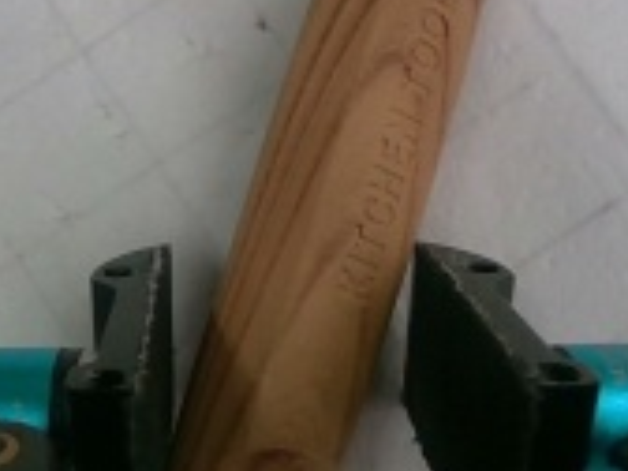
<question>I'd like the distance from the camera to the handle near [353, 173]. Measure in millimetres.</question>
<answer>around 91 mm</answer>
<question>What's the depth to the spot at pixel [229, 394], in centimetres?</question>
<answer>around 8.7 cm</answer>
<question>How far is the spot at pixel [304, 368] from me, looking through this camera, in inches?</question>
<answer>around 3.4 in</answer>
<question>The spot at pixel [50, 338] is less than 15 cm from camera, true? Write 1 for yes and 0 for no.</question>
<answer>1</answer>
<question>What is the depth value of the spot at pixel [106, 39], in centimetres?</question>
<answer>around 11.1 cm</answer>
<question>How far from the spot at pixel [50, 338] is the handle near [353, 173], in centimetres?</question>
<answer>around 4.6 cm</answer>
